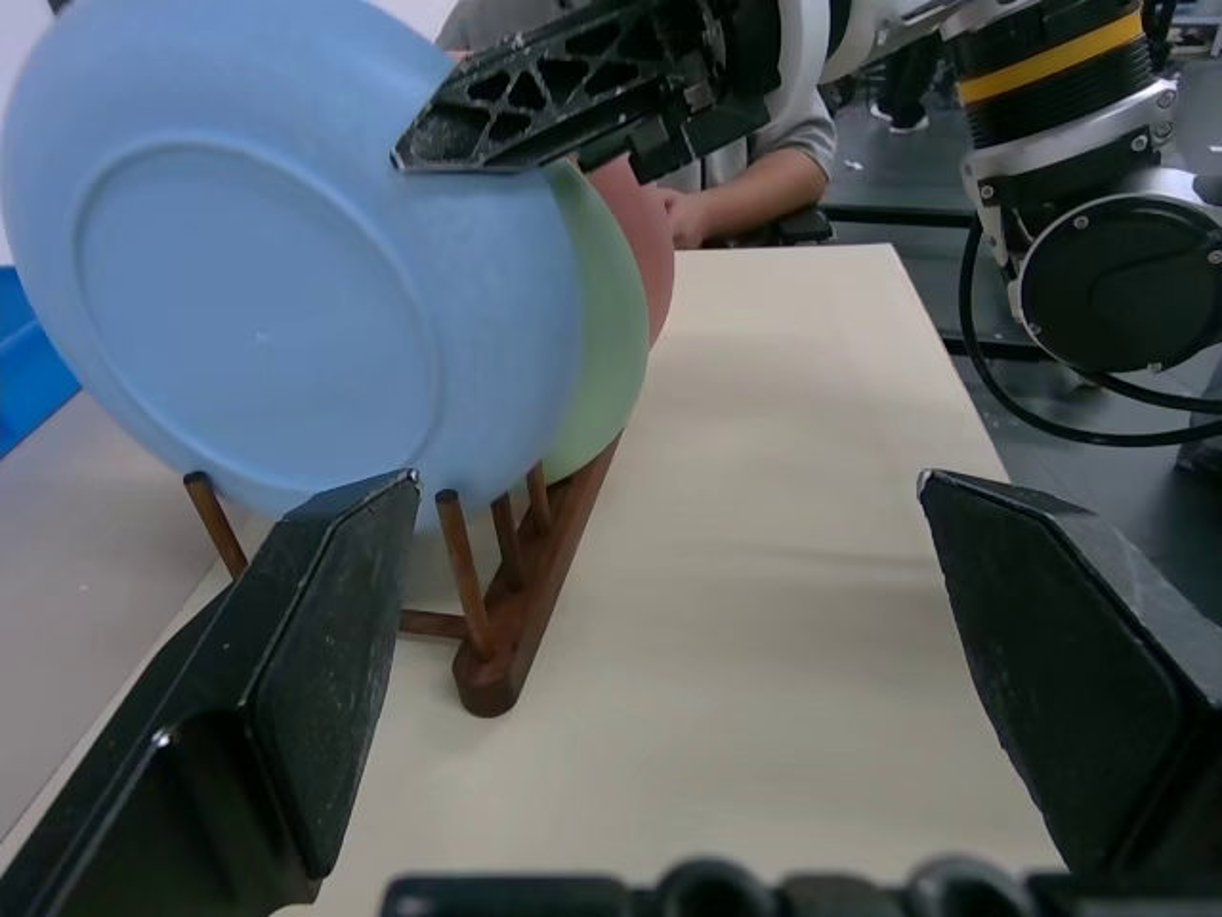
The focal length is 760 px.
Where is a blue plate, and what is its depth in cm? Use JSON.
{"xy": [302, 319], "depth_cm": 20.7}
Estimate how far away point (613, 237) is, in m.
0.261
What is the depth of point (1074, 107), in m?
0.244
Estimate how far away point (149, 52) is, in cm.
17.2
